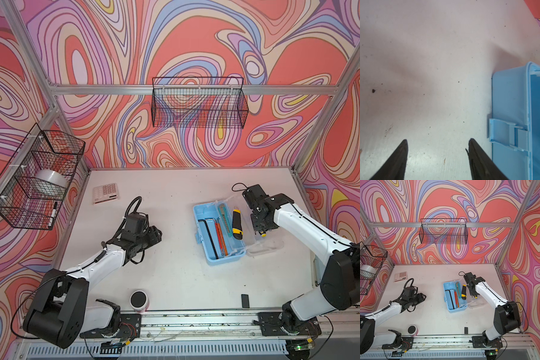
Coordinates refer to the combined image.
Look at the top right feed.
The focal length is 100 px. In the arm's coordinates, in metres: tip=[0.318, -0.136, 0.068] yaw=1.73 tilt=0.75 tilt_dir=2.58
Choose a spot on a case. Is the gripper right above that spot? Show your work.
Case: pixel (510, 101)
Going straight down, the gripper lands at: (414, 129)
Offset right in the picture ≈ 0.183 m
Offset up in the picture ≈ 0.034 m
Picture right, in the arm's axes = (cos(yaw), sin(yaw)) = (cos(1.73), sin(1.73)) = (-0.159, 0.987)
Picture up, in the arm's axes = (-sin(yaw), cos(yaw)) = (-0.987, -0.159)
Move = offset right × picture right + offset up × picture up = 0.183 × (-0.159, 0.987) + 0.034 × (-0.987, -0.159) = (-0.063, 0.175) m
Goal = tip + move = (0.318, -0.136) + (-0.063, 0.175) = (0.255, 0.039) m
Distance to move = √((-0.063)² + 0.175²) = 0.186 m
Lined up (within 0.02 m)? 0.186 ≥ 0.02, so no
